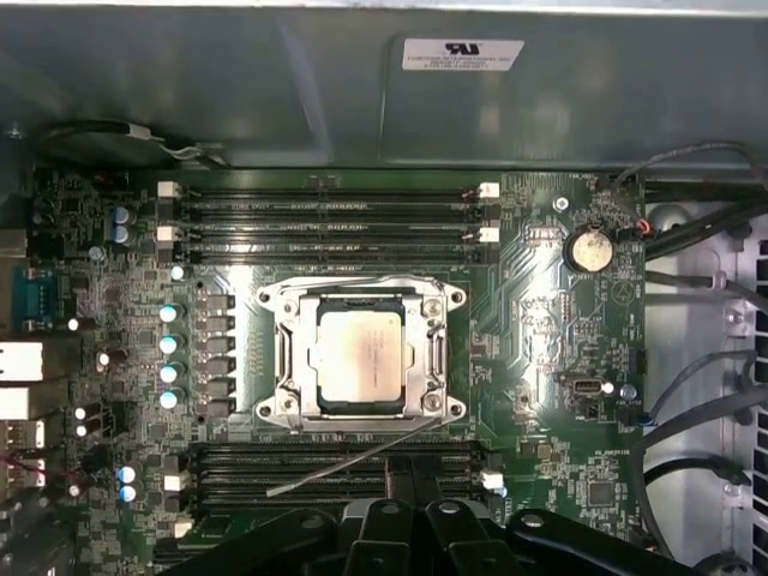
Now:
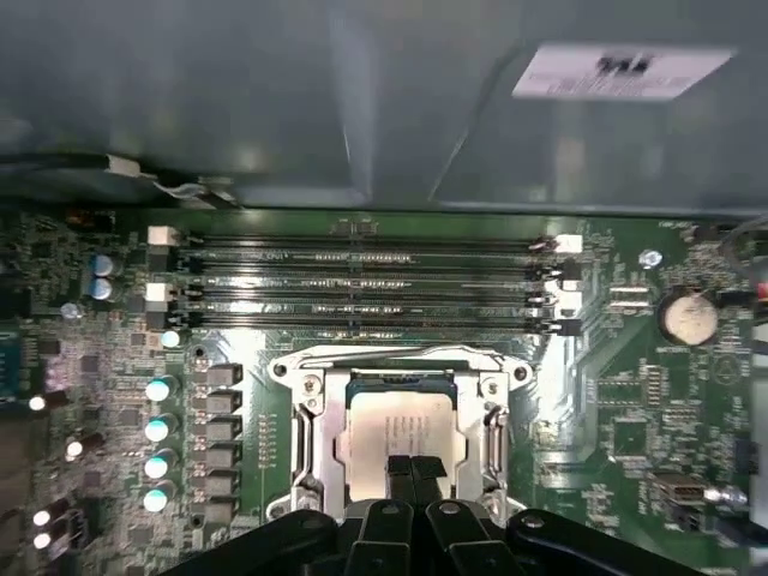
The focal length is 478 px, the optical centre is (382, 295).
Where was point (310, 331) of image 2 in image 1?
[288, 266]
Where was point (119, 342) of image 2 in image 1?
[135, 278]
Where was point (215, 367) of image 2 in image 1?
[213, 296]
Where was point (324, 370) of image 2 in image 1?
[299, 296]
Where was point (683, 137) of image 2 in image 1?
[536, 98]
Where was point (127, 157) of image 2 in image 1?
[141, 124]
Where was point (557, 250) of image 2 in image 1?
[480, 195]
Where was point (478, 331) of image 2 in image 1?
[421, 263]
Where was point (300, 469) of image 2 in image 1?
[282, 375]
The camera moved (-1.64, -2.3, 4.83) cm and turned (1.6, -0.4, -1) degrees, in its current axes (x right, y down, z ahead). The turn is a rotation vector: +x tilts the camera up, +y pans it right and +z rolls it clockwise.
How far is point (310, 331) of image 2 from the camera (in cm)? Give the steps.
Same point in image 1: (288, 266)
Lens distortion: small
With the camera's turn undone = (288, 266) rotated by (-1.6, 0.4, 1) degrees = (292, 278)
Parallax in y = 278 − 331 = -53 px
Pixels from centre = 278 − 295 = -17 px
Depth = (focal length × move down − pixels from centre × move ahead) ÷ parallax = (478 × (-2.3) − (-17) × 4.83) ÷ (-53) = (-1099.4 − (-82.11)) ÷ (-53) = -1017.29 ÷ (-53) = 19.2 cm
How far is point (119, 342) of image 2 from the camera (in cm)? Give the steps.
Same point in image 1: (135, 278)
Lens distortion: small
With the camera's turn undone = (135, 278) rotated by (-1.6, 0.4, 1) degrees = (140, 287)
Parallax in y = 287 − 342 = -55 px
Pixels from centre = 287 − 295 = -8 px
Depth = (focal length × move down − pixels from centre × move ahead) ÷ parallax = (478 × (-2.3) − (-8) × 4.83) ÷ (-55) = (-1099.4 − (-38.64)) ÷ (-55) = -1060.76 ÷ (-55) = 19.3 cm
